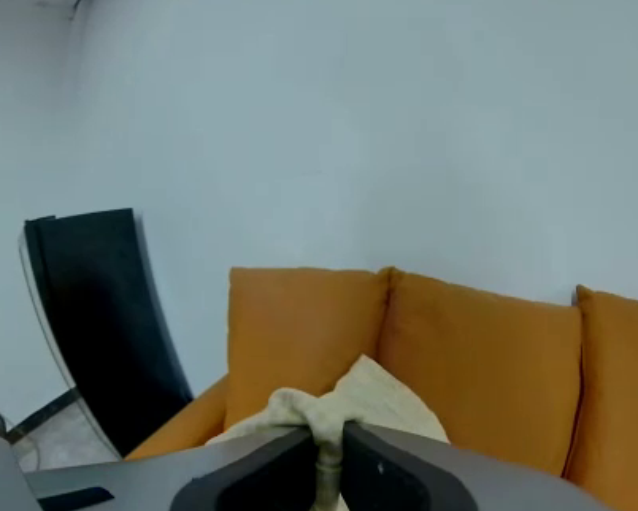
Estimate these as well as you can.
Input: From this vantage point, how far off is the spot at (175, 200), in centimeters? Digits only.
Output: 72.2
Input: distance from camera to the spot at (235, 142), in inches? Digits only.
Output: 23.0
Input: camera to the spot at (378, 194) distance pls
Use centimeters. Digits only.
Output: 46.8
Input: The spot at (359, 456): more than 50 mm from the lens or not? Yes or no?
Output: yes
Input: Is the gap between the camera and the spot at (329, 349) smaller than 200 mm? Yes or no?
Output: no
